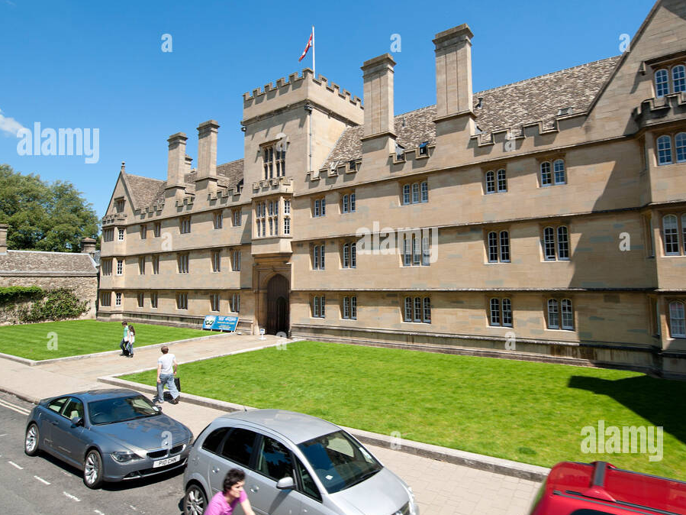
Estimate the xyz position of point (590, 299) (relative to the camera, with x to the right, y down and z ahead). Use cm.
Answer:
(1123, 187, 1721)

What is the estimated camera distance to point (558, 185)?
1852 cm

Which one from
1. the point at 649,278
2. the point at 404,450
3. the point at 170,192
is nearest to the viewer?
the point at 404,450

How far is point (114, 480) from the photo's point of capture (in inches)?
345

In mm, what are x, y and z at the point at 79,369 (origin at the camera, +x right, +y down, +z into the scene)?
(-12241, 5364, 21097)

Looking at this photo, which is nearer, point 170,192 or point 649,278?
point 649,278

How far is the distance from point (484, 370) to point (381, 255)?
10044mm

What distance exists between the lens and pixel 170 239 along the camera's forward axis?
4123cm

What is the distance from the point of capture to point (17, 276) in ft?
149

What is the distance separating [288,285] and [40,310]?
29.3 m

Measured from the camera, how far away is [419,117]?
27.6 metres

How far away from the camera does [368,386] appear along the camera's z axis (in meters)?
15.5

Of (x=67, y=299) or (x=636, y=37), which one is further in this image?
(x=67, y=299)

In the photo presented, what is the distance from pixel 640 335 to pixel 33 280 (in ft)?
175

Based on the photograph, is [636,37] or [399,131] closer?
[636,37]

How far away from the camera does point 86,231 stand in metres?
68.6

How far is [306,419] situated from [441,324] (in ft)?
51.7

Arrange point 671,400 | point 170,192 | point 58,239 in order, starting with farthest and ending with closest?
1. point 58,239
2. point 170,192
3. point 671,400

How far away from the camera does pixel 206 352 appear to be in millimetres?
24493

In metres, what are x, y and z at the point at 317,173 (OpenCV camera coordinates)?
(-1.57, -5.80, 29.42)

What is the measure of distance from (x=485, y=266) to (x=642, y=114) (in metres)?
9.38

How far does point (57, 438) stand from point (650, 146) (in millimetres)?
21446

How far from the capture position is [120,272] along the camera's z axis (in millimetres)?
46950
